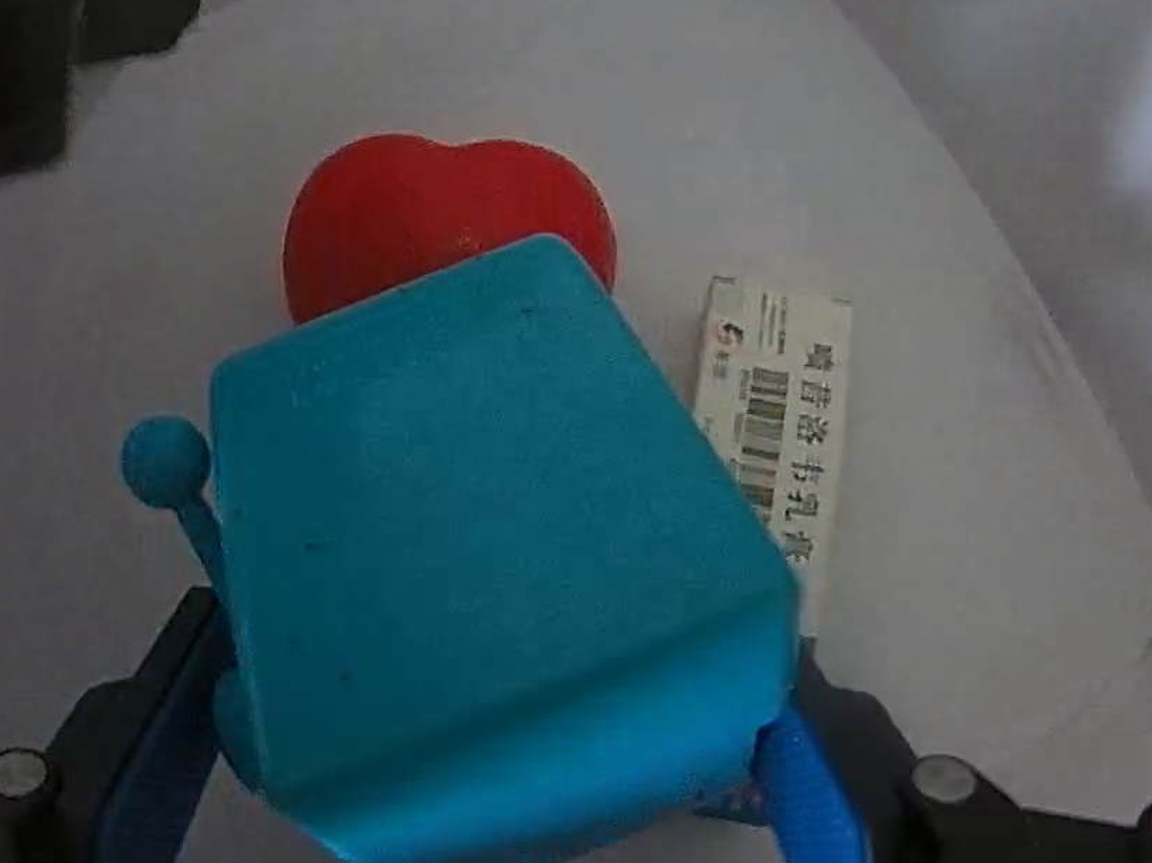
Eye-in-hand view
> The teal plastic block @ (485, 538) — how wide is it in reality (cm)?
5.2 centimeters
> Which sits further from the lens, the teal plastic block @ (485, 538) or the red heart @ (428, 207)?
the red heart
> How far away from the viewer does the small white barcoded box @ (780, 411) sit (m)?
0.168 meters
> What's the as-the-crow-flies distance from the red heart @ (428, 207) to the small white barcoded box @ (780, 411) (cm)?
8.1 centimeters
